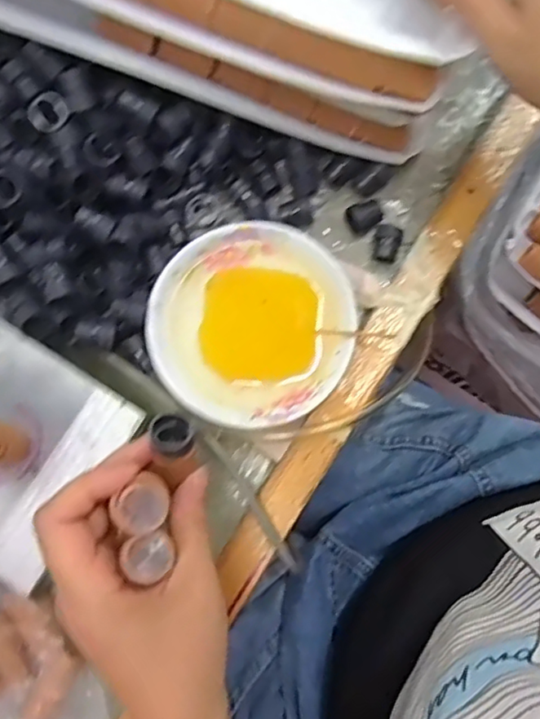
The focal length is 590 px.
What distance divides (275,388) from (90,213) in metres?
0.163

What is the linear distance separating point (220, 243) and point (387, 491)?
8.98 inches

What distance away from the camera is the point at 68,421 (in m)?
0.365

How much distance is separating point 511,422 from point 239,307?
24.1 centimetres

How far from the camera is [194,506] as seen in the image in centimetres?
28.9

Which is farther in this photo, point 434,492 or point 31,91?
point 434,492

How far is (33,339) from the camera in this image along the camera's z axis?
0.367 meters

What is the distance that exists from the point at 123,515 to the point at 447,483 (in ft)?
0.894

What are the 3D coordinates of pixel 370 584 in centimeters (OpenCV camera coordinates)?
(8.2, 18.4, 48.8)

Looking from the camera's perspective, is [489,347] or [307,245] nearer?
[307,245]

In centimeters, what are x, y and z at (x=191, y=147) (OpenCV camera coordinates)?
(-5.2, -14.1, 39.2)

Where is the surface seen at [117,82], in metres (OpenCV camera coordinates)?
(-0.096, -0.175, 0.372)

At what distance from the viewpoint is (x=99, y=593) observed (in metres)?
0.254

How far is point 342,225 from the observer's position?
0.433m

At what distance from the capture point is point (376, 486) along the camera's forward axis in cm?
46.5

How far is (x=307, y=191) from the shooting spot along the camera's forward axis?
0.423m

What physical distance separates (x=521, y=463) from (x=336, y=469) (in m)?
0.141

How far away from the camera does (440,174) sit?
1.425 feet

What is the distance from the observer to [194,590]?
10.92 inches

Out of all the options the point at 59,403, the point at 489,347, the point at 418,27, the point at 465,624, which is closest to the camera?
the point at 465,624

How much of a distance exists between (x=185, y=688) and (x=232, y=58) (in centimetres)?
32.4

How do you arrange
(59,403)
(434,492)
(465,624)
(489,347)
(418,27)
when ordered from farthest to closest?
(489,347) → (434,492) → (59,403) → (418,27) → (465,624)

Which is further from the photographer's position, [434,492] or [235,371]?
[434,492]
